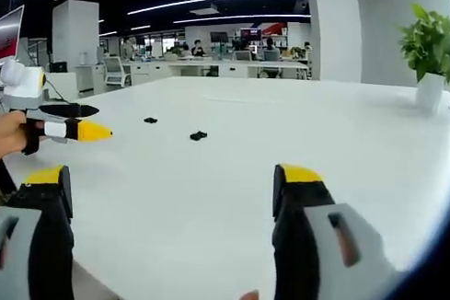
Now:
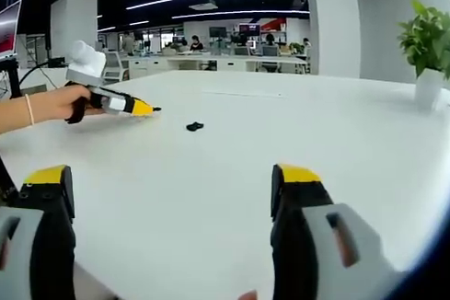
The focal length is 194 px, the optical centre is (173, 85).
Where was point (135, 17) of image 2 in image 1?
[137, 21]
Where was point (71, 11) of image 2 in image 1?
[73, 16]
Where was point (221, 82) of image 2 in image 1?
[222, 88]
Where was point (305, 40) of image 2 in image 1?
[307, 44]
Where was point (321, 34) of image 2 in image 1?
[322, 38]
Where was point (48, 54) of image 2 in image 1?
[49, 58]
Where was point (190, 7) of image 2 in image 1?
[192, 12]
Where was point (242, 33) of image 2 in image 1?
[243, 38]
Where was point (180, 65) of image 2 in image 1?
[182, 71]
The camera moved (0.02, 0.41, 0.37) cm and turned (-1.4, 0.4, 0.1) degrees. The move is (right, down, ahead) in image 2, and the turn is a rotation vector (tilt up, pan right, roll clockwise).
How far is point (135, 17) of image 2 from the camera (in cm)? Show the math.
Same point in image 1: (137, 21)
Lens distortion: small
Without the rotation = (137, 21) rotated by (1.4, -0.4, -0.1) degrees = (135, 16)
Disparity in y = 16 - 17 = -1 px, too small to triangulate
Depth: about 524.8 cm
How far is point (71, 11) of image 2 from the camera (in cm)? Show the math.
Same point in image 1: (73, 16)
Lens distortion: too large to triangulate
Depth: about 427.2 cm
